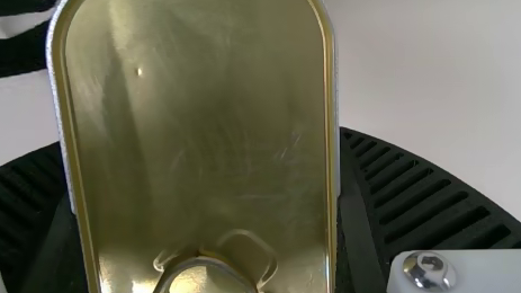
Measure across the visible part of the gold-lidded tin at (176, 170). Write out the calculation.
Actual span ≈ 5.3 cm
Edges: (67, 174), (337, 165)
Span in pixels = √((337 - 67)² + (174 - 165)²) = 270 px
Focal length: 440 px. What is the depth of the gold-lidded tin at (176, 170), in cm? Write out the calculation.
Distance from the camera = focal length × actual span / span in pixels = 440 × 5.3 / 270 = 8.6 cm
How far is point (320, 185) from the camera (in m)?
0.09
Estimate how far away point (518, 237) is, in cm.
7.3
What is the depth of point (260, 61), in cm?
8.6
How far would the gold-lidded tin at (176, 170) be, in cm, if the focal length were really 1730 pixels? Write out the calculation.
Distance from the camera = focal length × actual span / span in pixels = 1730 × 5.3 / 270 = 34.0 cm
